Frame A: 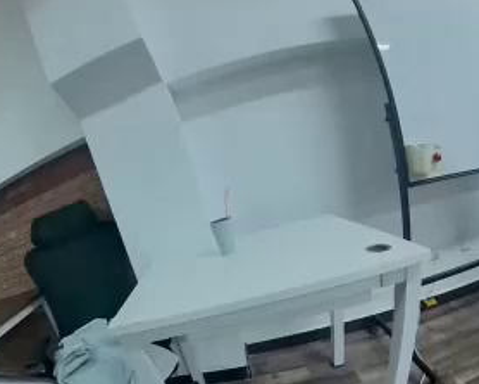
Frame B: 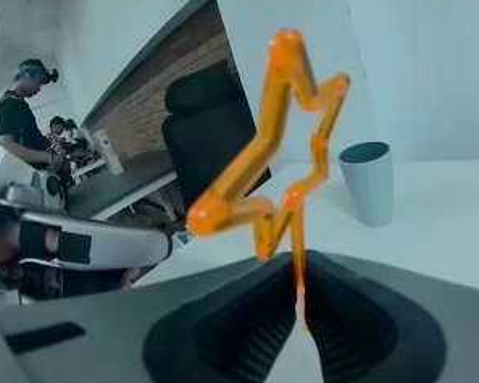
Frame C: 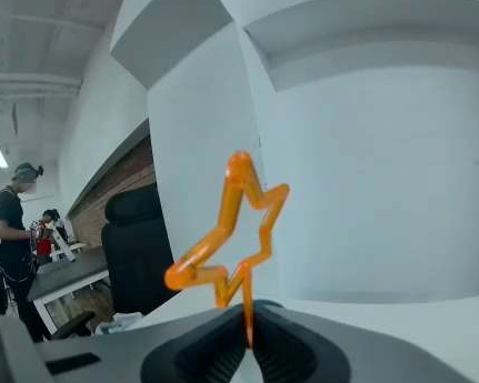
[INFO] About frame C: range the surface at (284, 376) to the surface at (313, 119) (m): 0.53
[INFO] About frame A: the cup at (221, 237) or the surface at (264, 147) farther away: surface at (264, 147)
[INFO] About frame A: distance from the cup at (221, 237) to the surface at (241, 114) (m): 0.65
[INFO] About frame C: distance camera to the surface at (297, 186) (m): 0.48
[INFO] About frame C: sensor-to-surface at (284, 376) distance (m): 0.05
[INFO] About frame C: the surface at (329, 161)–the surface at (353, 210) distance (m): 0.15
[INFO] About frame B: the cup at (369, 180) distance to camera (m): 0.30
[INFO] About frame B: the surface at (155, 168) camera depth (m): 1.42
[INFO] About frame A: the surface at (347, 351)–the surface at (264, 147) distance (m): 1.10
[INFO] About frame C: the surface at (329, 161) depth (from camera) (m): 0.43
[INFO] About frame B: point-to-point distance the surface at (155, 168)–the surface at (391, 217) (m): 1.31
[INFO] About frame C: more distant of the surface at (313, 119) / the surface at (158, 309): surface at (313, 119)
